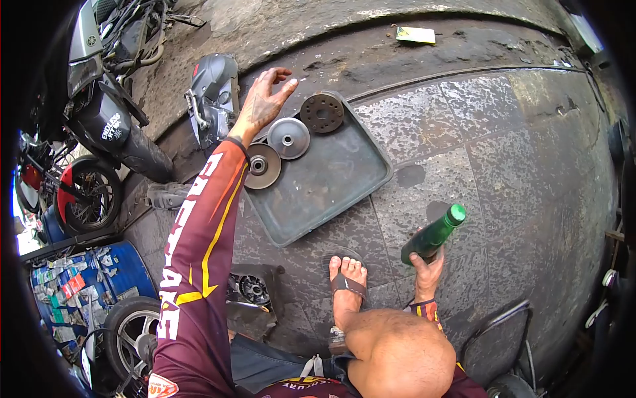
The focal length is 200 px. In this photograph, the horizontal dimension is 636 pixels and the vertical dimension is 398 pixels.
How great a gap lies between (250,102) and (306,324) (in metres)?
0.65

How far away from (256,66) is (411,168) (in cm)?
61.0

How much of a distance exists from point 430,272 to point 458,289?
261mm

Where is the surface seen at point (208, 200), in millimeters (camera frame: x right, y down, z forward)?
(-161, 3, 243)

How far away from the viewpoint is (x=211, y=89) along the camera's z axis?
51.5 centimetres

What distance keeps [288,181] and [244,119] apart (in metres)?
0.27

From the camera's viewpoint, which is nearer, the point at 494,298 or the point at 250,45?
the point at 494,298

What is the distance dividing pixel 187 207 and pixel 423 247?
0.39m

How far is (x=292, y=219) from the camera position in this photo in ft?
1.78

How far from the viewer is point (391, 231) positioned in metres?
0.51

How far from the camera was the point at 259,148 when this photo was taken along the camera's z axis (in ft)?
1.65

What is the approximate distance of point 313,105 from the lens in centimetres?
44.6

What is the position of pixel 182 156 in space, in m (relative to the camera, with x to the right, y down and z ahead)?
(-0.590, -0.168, 0.664)

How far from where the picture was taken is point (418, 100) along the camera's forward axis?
0.46 meters

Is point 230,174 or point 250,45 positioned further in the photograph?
point 250,45

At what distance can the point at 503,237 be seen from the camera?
437 millimetres

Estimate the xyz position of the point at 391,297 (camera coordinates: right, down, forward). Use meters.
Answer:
(0.185, 0.289, 0.521)

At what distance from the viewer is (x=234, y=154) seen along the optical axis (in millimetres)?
273

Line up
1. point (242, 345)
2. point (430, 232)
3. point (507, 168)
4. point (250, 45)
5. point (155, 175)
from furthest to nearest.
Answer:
point (250, 45), point (155, 175), point (507, 168), point (242, 345), point (430, 232)

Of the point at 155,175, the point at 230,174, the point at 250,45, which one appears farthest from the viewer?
the point at 250,45

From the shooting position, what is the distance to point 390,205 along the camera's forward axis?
0.50 metres

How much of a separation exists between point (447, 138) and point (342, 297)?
495mm

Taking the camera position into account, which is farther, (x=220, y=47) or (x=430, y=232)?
(x=220, y=47)
